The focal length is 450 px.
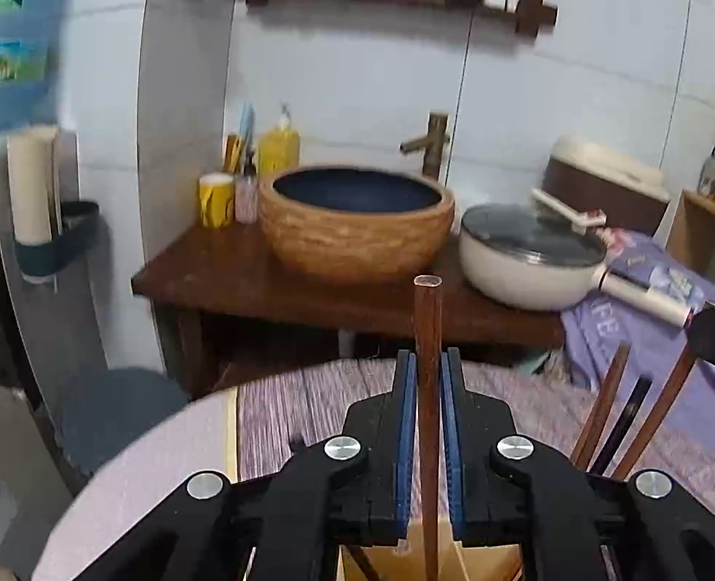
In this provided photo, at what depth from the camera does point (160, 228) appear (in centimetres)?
85.5

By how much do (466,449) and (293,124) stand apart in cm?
108.7

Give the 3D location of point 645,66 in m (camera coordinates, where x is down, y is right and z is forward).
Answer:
(-0.573, 0.728, 0.868)

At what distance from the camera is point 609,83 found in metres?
0.91

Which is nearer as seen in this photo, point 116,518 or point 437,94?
point 116,518

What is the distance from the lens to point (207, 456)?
1.419 feet

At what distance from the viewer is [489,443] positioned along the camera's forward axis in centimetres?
8.2

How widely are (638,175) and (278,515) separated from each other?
1.02 meters

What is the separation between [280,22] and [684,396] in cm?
118.1

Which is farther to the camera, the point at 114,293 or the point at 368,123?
the point at 368,123

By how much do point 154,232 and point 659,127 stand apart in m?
1.26

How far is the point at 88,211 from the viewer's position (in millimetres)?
715

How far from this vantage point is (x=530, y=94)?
95.5cm

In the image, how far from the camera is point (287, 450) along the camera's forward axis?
45.3 centimetres

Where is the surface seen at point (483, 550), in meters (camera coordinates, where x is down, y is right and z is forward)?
(0.174, 0.074, 0.251)

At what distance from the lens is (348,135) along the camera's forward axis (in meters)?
1.05

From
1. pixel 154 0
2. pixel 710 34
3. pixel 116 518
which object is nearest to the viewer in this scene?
pixel 116 518

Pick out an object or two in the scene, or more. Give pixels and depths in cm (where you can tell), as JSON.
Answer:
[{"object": "tan woven-pattern basin", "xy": [357, 228], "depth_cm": 70.5}, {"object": "chopstick", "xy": [428, 384]}]
